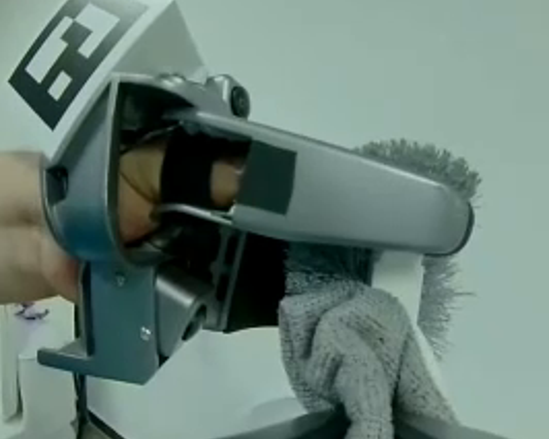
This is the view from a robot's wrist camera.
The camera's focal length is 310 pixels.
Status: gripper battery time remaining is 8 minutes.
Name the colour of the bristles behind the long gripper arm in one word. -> Grey
How far does the camera sit from the bunched-up grey cloth seen at (x=360, y=417)? In centimetres, please. -> Looks like 8.2 centimetres.
Between the spot at (x=244, y=176) and the spot at (x=306, y=79), what's closest to the camera? -> Closer: the spot at (x=244, y=176)
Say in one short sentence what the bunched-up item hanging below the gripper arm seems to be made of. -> It seems to be made of knitted or woven fabric.
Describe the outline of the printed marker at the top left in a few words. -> Four-sided, with straight edges
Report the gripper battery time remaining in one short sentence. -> The gripper battery has 8 minutes remaining.
